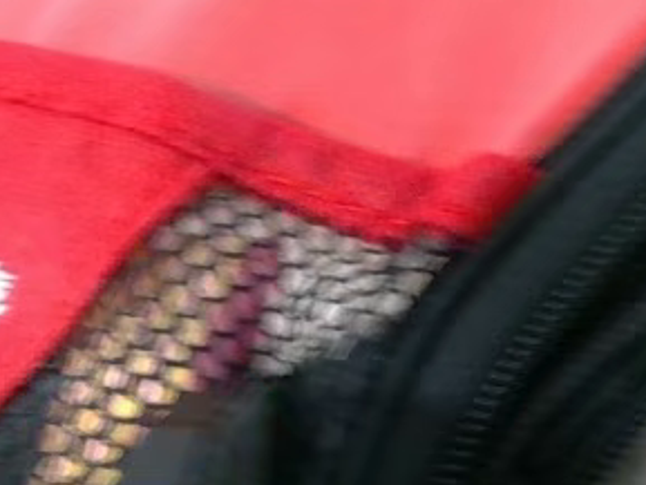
[request] Give the depth of the spot at (59, 305) relative to the camera. (Unit: cm) Answer in JSON.
[reply] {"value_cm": 11.1}
[request] Roughly how far is the spot at (146, 273) from the spot at (59, 305) in the actual scene in cm? Answer in JSON.
[reply] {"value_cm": 1.2}
[request] The spot at (179, 255) to the spot at (119, 260), how far in cm? Answer in JSON.
[reply] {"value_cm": 0.8}
